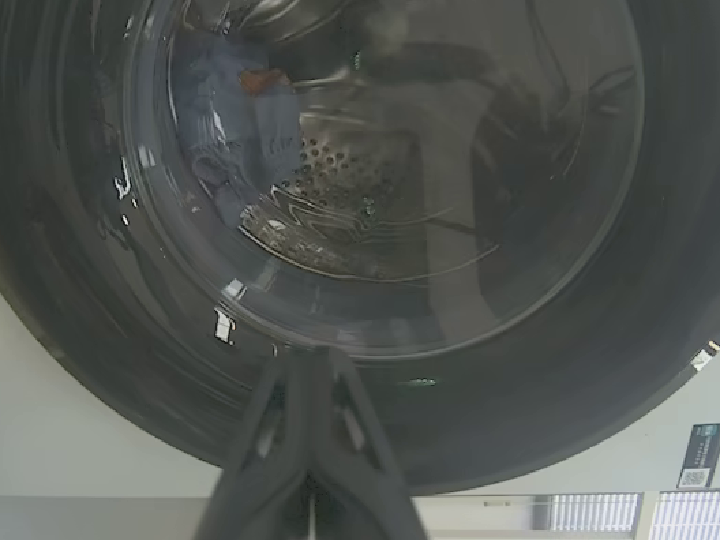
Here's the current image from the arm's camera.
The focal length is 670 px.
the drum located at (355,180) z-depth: 42.3 cm
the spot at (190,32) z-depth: 37.1 cm
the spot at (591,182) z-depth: 37.4 cm
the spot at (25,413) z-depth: 48.7 cm
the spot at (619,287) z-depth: 38.3 cm
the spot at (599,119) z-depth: 36.1 cm
